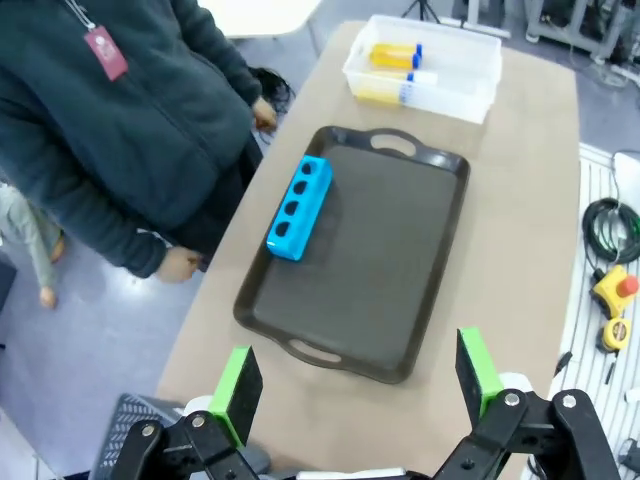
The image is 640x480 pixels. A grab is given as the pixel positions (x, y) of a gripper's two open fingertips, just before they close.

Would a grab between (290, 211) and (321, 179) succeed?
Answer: No

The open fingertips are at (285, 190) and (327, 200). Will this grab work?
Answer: Yes

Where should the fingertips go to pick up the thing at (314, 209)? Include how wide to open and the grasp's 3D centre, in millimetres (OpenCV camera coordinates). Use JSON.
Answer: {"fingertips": [[282, 197], [325, 208]], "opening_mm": 79, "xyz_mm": [-32, -71, 596]}

